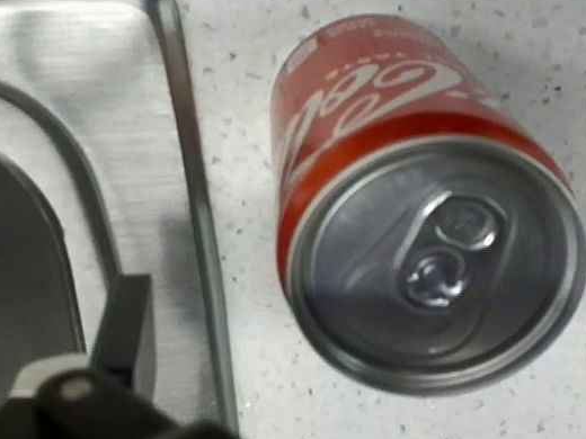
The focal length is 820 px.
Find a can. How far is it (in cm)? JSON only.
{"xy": [429, 226], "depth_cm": 14.7}
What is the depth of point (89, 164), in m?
0.253
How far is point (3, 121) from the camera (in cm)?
25.1
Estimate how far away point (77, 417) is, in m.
0.108
